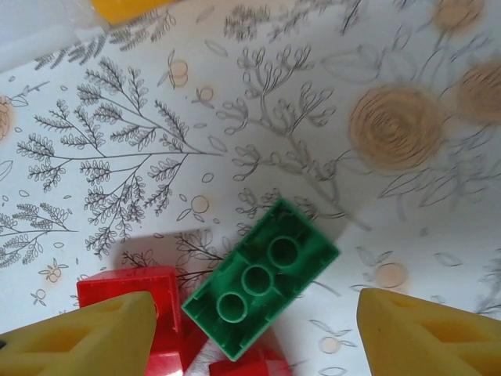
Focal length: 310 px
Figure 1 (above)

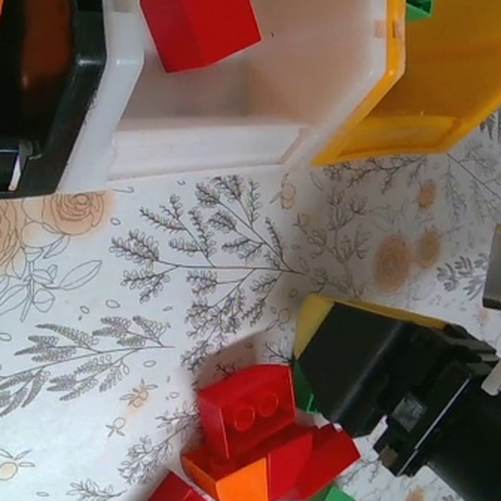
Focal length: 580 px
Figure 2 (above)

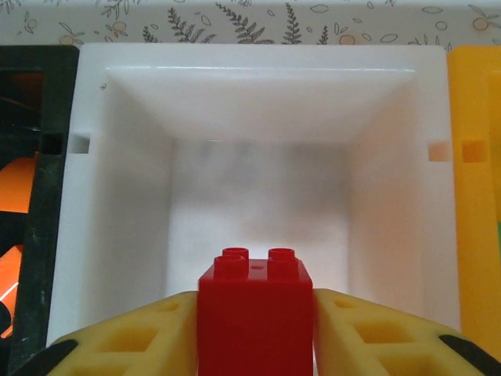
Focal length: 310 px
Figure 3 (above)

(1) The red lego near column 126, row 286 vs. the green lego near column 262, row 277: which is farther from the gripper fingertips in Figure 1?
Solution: The red lego
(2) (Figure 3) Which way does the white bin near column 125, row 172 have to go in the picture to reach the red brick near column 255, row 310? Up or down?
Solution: Down
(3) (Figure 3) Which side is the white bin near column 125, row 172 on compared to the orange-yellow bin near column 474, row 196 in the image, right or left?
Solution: Left
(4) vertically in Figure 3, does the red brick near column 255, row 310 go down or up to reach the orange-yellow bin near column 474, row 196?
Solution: Up
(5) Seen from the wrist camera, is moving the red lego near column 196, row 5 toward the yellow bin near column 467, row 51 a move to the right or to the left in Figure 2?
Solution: Right
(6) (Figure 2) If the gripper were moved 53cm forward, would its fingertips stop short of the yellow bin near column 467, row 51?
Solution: Nope
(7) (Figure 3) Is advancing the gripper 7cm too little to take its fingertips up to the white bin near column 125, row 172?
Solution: Nope
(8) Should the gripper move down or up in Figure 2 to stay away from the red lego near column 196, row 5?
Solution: Down
